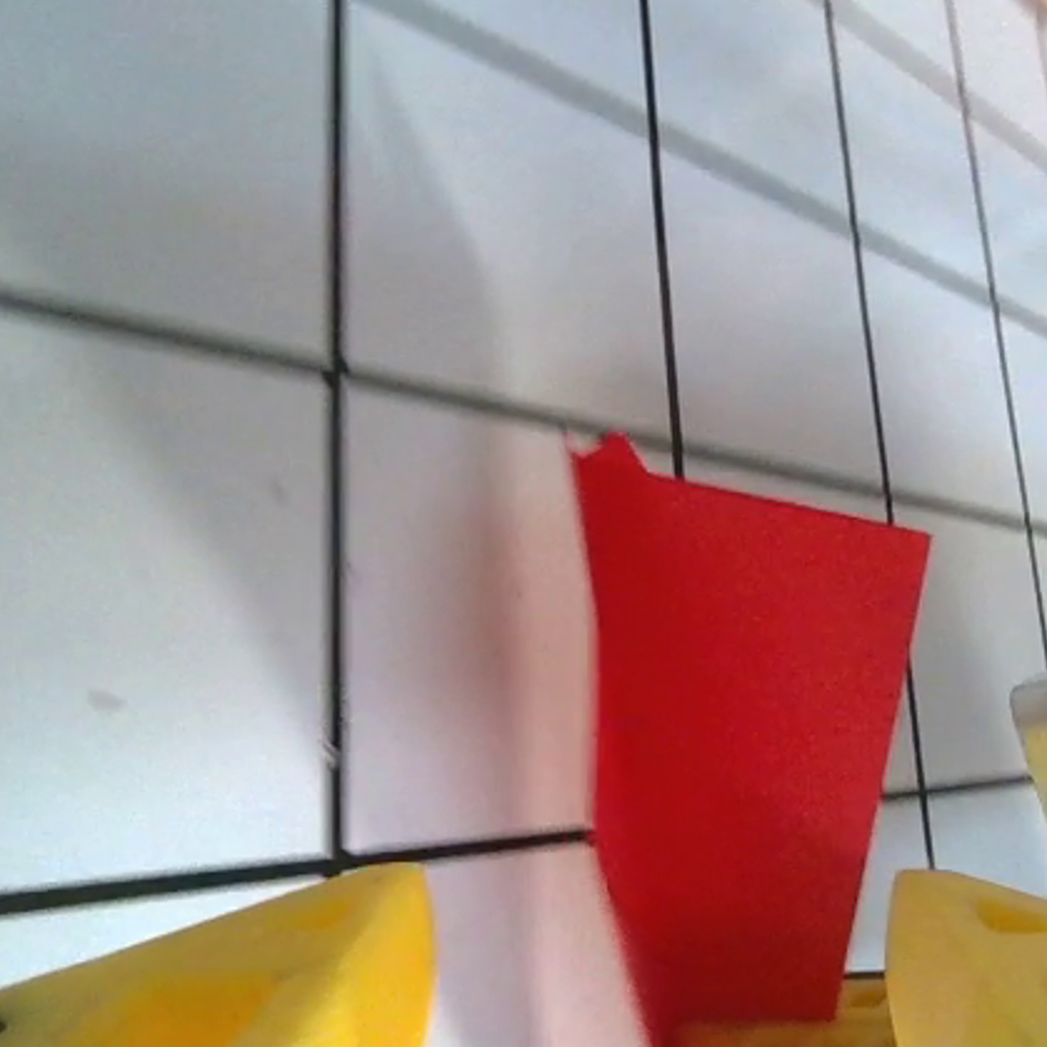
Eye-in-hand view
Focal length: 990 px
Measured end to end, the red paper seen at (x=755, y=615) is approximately 99 mm.
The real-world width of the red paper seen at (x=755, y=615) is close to 55 mm.
